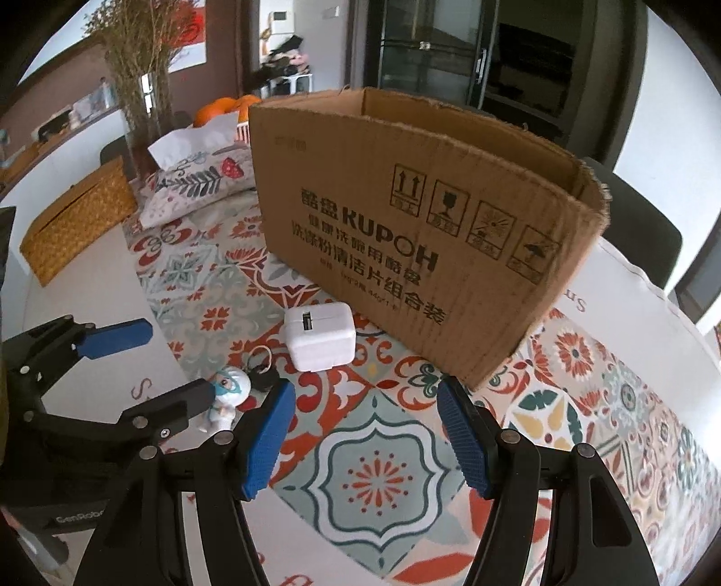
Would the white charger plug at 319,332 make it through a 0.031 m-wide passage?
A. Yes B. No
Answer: B. No
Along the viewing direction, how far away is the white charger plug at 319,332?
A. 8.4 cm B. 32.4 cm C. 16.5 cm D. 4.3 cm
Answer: C. 16.5 cm
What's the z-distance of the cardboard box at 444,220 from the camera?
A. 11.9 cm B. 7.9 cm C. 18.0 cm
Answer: A. 11.9 cm
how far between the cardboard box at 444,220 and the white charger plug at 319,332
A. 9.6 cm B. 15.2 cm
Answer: A. 9.6 cm
